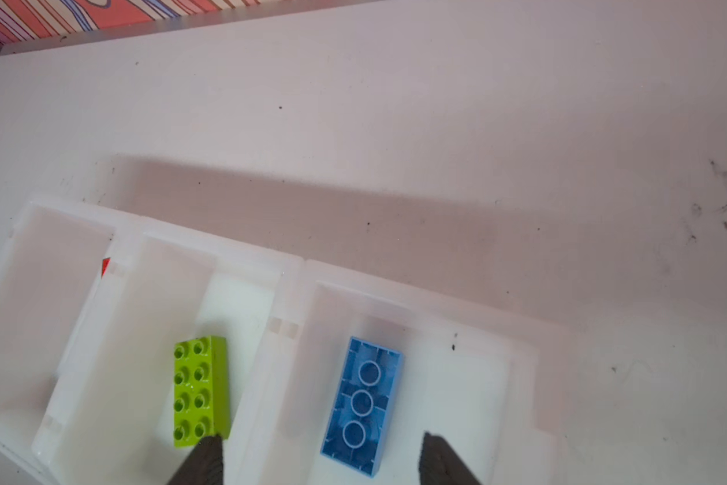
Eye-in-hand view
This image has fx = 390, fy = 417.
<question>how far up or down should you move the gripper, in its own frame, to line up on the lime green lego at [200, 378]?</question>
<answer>down 11.0cm</answer>
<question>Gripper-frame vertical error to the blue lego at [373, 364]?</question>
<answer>down 7.6cm</answer>
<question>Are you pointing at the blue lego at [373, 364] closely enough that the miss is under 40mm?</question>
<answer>no</answer>
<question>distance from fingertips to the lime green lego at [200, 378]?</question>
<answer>~18.8cm</answer>
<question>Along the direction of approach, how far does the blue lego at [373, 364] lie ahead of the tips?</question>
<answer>~10.8cm</answer>
